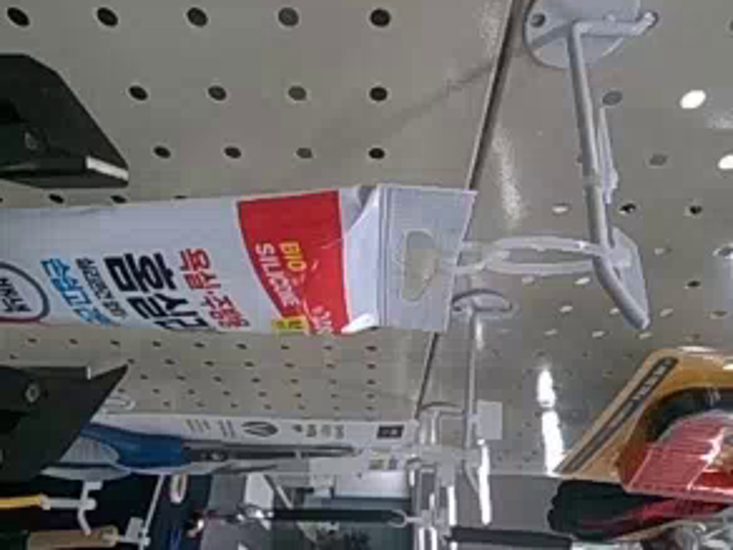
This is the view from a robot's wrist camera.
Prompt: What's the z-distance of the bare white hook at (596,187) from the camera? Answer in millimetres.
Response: Somewhere near 128mm.

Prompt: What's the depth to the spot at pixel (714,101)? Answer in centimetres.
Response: It's roughly 19.2cm from the lens.

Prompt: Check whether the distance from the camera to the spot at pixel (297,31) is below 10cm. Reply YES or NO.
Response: NO

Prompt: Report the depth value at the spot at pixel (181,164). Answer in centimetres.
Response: Maybe 22.4cm.

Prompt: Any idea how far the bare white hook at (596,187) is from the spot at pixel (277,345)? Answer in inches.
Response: Approximately 10.5in.

